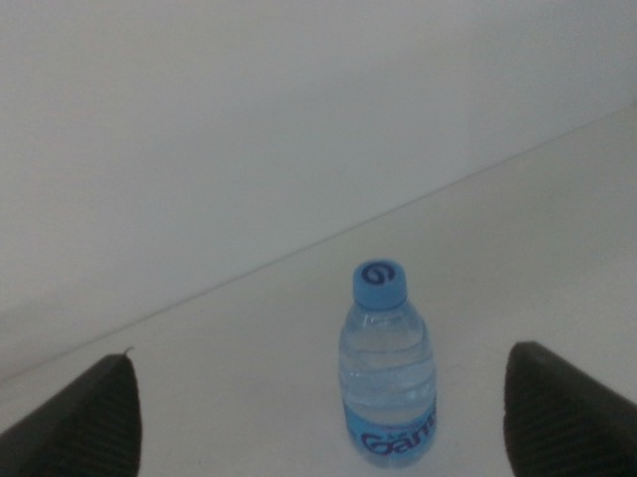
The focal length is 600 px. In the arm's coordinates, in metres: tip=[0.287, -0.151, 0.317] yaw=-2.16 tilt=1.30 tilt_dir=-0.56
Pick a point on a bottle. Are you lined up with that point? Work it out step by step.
Bottle: pixel (389, 369)
Spot straight below the gripper: below the image
Offset right in the image ~ 0.026 m
Offset up in the image ~ 0.163 m
Image right, in the arm's axes = (cos(yaw), sin(yaw)) = (cos(-2.16), sin(-2.16)) = (-0.556, -0.831)
Image up, in the arm's axes = (-sin(yaw), cos(yaw)) = (0.831, -0.556)
Move = offset right * image right + offset up * image up = 0.026 * (-0.556, -0.831) + 0.163 * (0.831, -0.556) = (0.121, -0.112) m
Goal = tip + move = (0.287, -0.151) + (0.121, -0.112) = (0.408, -0.263) m
Length of the move = sqrt(0.121**2 + (-0.112)**2) = 0.165 m
Lined up (within 0.02 m)? 0.165 >= 0.02, so no
